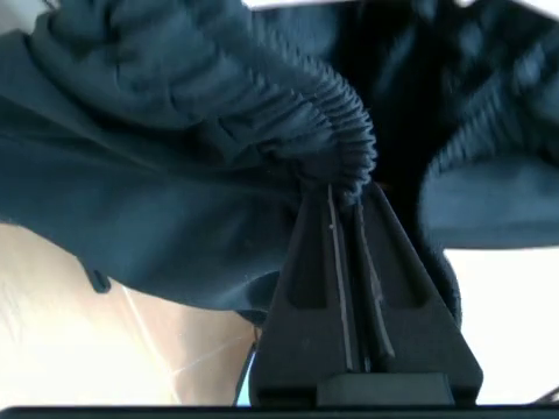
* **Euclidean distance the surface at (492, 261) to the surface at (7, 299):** 60.6 in
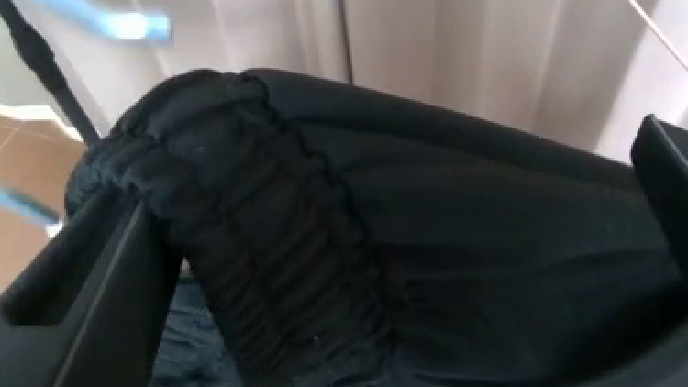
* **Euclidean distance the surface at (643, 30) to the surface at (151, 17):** 28.4 in
